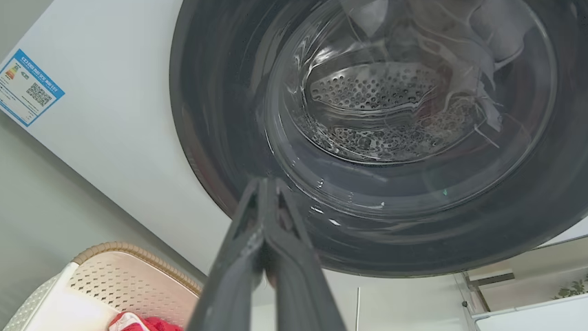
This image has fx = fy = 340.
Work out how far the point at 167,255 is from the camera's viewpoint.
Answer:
approx. 578 millimetres
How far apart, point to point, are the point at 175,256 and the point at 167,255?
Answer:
approx. 15 millimetres
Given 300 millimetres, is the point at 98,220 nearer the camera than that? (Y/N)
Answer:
N
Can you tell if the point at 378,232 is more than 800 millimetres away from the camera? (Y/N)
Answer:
N
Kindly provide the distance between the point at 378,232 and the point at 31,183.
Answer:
approx. 522 millimetres
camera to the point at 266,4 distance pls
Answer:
approx. 303 millimetres
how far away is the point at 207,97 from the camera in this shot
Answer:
approx. 349 millimetres
